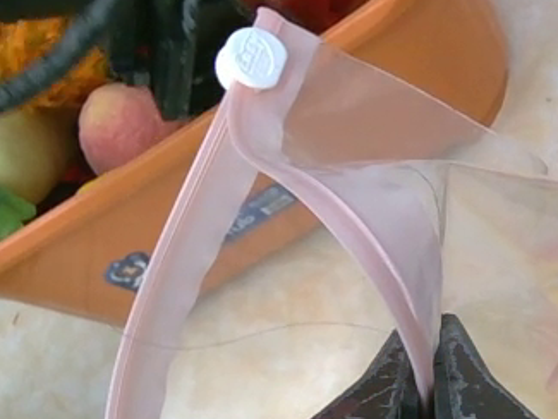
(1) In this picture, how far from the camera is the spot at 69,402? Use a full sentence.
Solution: From the viewpoint of this photo, the spot at 69,402 is 58.0 centimetres away.
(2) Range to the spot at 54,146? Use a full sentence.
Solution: From the lens, the spot at 54,146 is about 52.1 centimetres away.
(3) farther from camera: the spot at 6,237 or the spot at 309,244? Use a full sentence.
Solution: Looking at the spot at 6,237 and the spot at 309,244, the one further back is the spot at 309,244.
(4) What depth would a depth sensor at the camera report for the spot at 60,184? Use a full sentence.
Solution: From the viewpoint of this photo, the spot at 60,184 is 53.3 centimetres away.
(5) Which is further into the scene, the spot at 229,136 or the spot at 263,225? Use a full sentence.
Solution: Checking the spot at 229,136 against the spot at 263,225, the farther from the camera turns out to be the spot at 263,225.
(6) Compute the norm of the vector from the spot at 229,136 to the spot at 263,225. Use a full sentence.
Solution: The segment joining the spot at 229,136 and the spot at 263,225 has a length of 29.8 centimetres.
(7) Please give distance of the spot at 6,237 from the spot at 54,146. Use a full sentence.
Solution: Taking depth into account, the spot at 6,237 and the spot at 54,146 are 11.6 centimetres apart.
